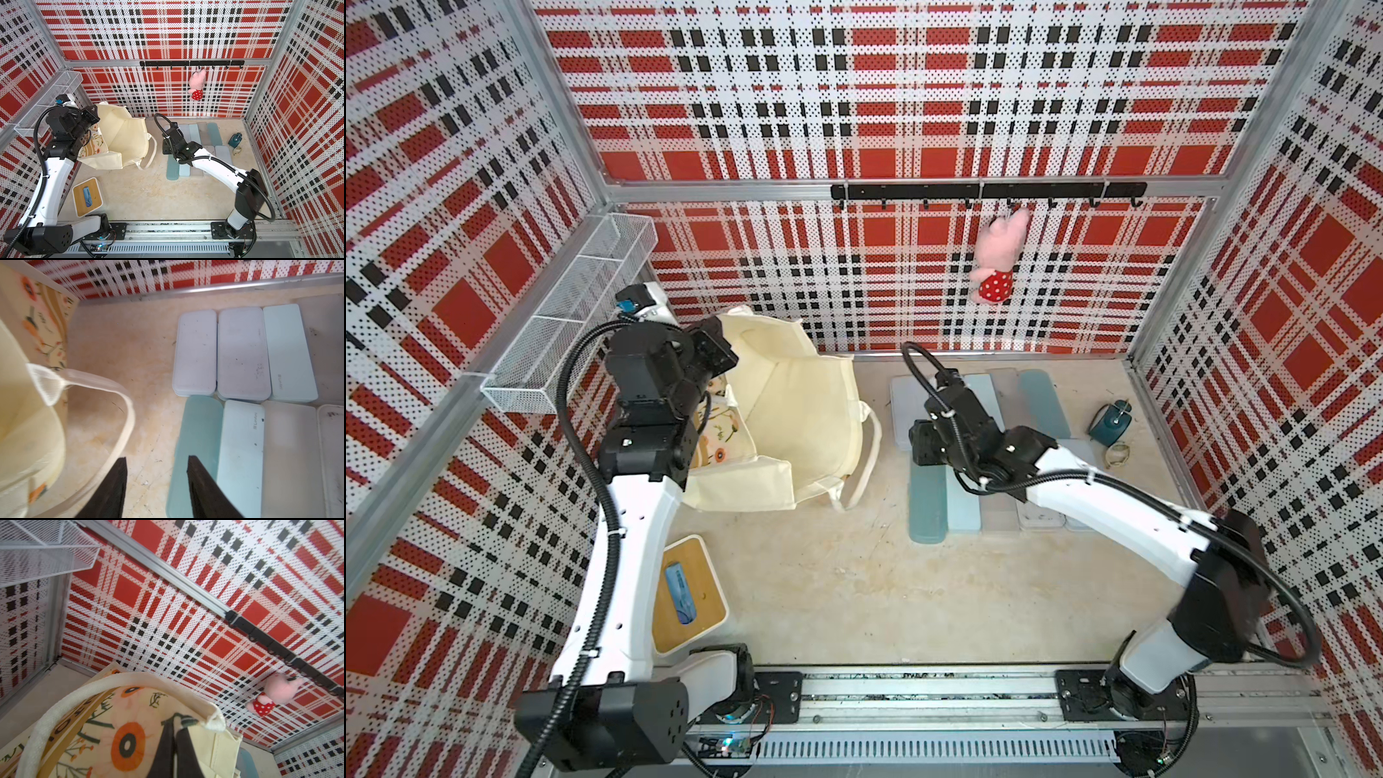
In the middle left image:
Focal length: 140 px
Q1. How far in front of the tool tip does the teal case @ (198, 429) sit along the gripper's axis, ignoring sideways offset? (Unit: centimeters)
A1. The teal case @ (198, 429): 15.6 cm.

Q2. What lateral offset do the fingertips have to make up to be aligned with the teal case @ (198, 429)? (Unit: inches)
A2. 3.2 in to the right or so.

